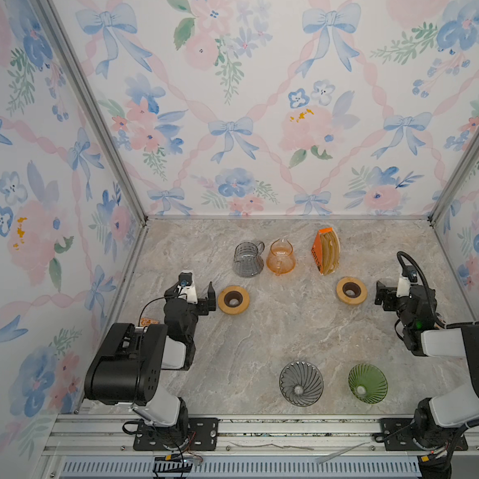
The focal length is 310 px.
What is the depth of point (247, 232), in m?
1.203
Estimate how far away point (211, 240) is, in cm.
117.4
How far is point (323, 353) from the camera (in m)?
0.892
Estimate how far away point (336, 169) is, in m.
1.122
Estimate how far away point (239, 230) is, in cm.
120.8
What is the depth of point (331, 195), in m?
1.218
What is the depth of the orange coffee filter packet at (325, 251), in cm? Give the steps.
Real size: about 16.8 cm
Edge pixels: (325, 227), (325, 275)
Size in pixels = 275 - 227 = 48 px
Depth = focal length * real size / size in pixels = 310 * 16.8 / 48 = 108.5 cm
